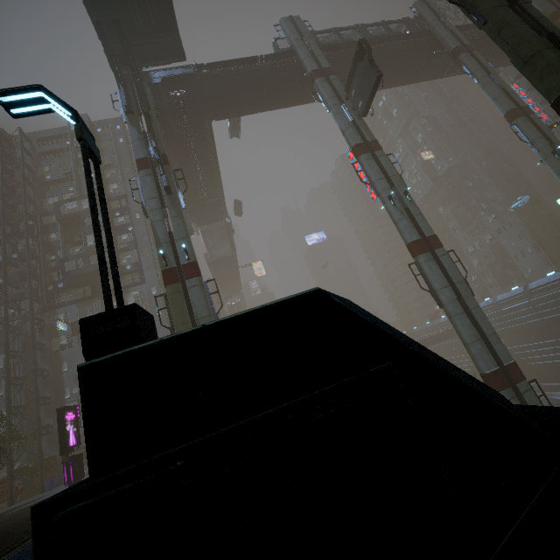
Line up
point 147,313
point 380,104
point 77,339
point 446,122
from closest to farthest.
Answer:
point 147,313 → point 77,339 → point 446,122 → point 380,104

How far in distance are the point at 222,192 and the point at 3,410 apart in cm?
3677

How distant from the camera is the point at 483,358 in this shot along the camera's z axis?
53.8 feet

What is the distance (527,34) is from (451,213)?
213 feet

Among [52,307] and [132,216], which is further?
[132,216]

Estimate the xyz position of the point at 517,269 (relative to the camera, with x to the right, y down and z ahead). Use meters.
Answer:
(49.66, -2.10, 58.53)

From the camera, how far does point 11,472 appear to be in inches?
1044

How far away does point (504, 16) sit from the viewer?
1059cm

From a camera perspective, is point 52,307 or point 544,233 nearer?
point 52,307

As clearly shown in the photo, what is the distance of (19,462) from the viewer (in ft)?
93.8

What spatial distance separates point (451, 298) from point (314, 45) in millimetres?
25828

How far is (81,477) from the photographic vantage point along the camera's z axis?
19953 millimetres

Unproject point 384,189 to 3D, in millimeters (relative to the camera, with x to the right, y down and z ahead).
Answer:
(7661, -6636, 20516)

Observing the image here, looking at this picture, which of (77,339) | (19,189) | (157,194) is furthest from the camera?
(19,189)

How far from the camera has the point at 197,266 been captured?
17281mm

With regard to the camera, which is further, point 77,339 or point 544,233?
point 544,233

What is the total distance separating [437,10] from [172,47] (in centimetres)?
2829

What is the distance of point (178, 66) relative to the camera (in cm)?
2534

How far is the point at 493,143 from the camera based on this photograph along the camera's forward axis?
61156 millimetres

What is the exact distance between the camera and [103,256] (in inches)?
128

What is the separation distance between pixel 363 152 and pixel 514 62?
11.4 m

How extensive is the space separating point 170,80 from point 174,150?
7652 millimetres

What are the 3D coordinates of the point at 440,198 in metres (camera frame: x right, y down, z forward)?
(39.07, -19.91, 68.12)
